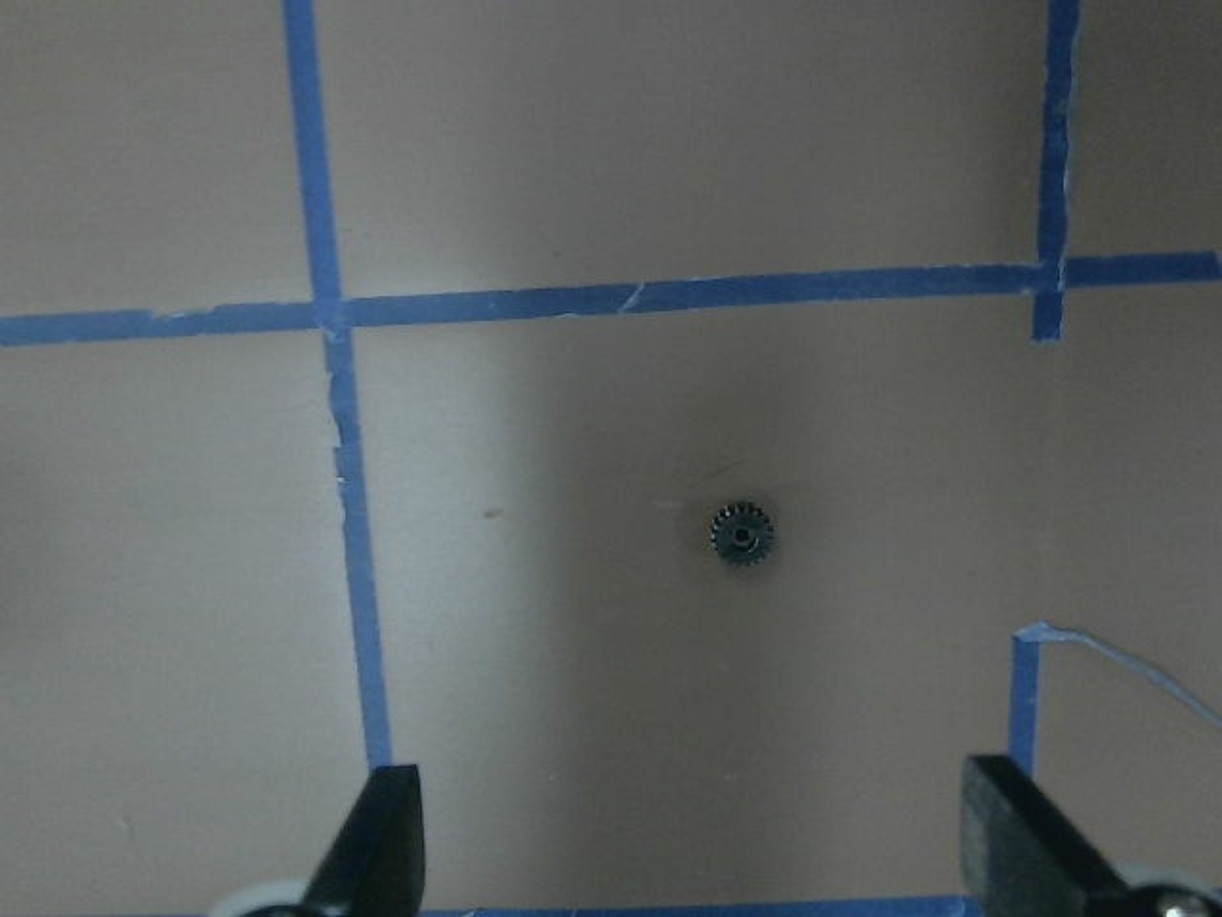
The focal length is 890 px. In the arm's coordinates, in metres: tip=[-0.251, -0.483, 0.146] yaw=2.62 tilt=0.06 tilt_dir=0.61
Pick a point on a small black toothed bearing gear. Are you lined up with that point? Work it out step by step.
Small black toothed bearing gear: at (739, 533)
Spot straight below the gripper: (665, 547)
Offset right in the picture ≈ 0.026 m
Offset up in the picture ≈ 0.005 m
Picture right, in the arm's axes = (cos(yaw), sin(yaw)) = (cos(2.62), sin(2.62)) = (-0.867, 0.498)
Picture up, in the arm's axes = (-sin(yaw), cos(yaw)) = (-0.498, -0.867)
Move = offset right × picture right + offset up × picture up = 0.026 × (-0.867, 0.498) + 0.005 × (-0.498, -0.867) = (-0.025, 0.009) m
Goal = tip + move = (-0.251, -0.483) + (-0.025, 0.009) = (-0.276, -0.474) m
Distance to move = √((-0.025)² + 0.009²) = 0.027 m
Lined up (within 0.02 m)? 0.027 ≥ 0.02, so no
